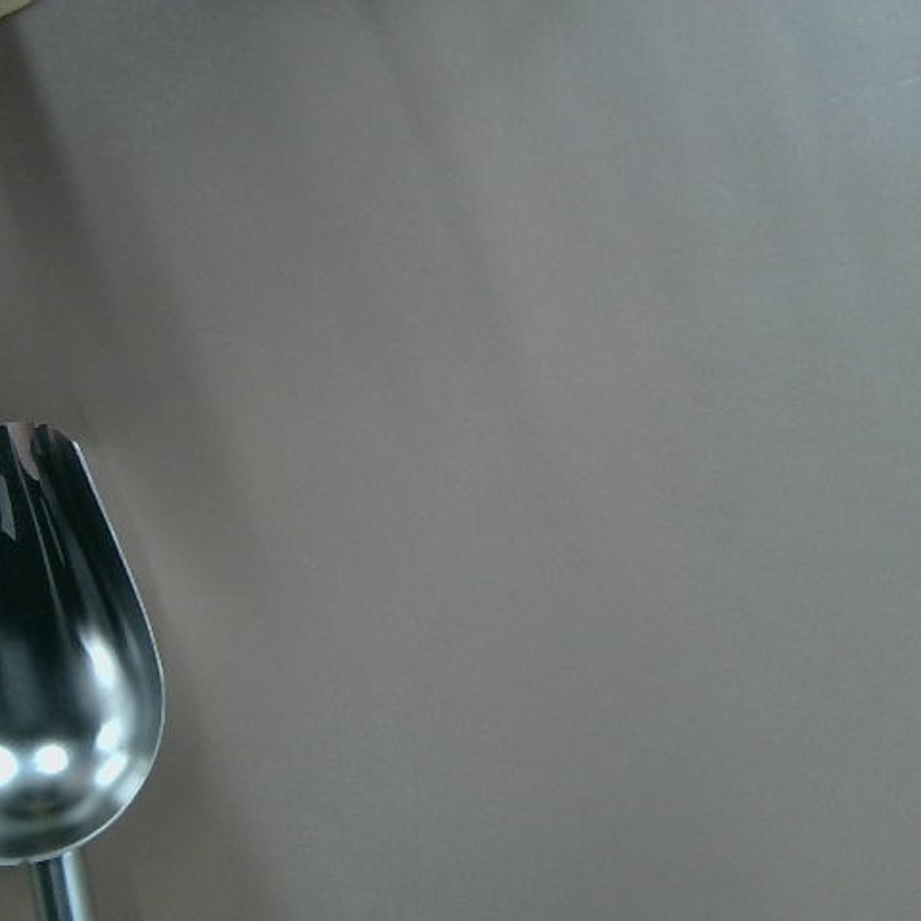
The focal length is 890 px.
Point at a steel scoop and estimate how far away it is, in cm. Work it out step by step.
Location: (8, 670)
Edges: (17, 423), (17, 864)
Apparent size = 864 - 423 = 441 px
Real size ~ 14.9 cm
Depth = focal length * real size / apparent size = 890 * 14.9 / 441 = 30.1 cm
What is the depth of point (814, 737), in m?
0.36
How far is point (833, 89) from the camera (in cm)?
34.8
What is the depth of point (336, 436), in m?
0.34
